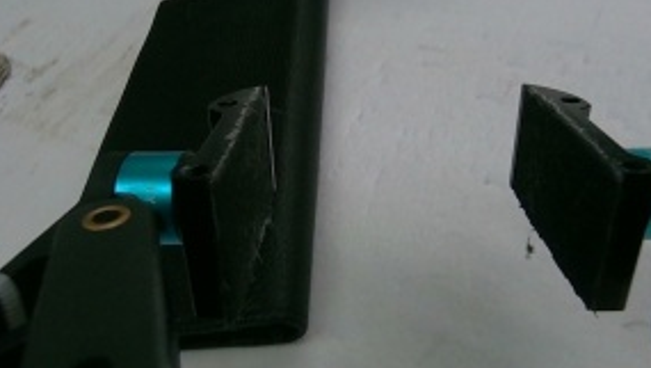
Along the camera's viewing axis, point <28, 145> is 26 cm out.
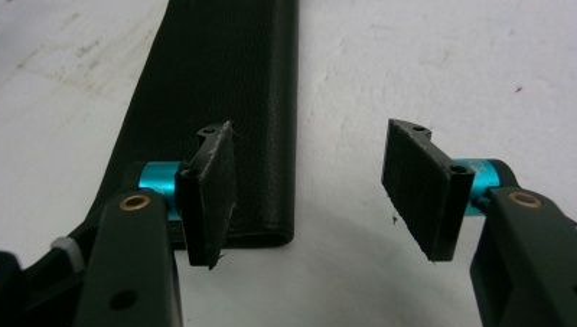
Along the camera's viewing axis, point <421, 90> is 14 cm out.
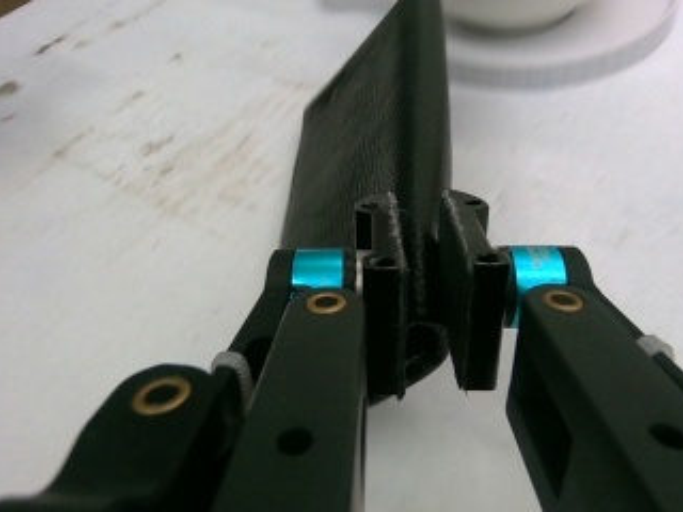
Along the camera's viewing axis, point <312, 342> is 7 cm out.
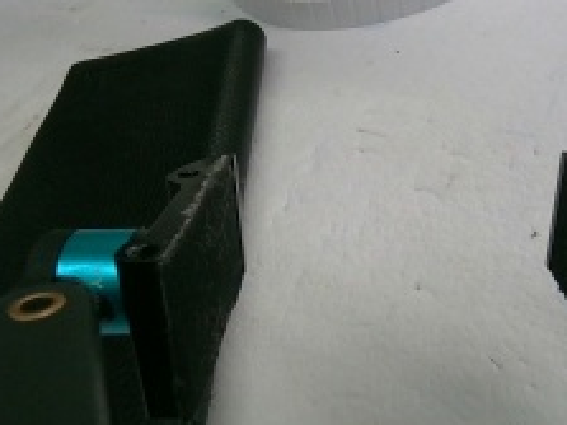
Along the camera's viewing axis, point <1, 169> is 27 cm out.
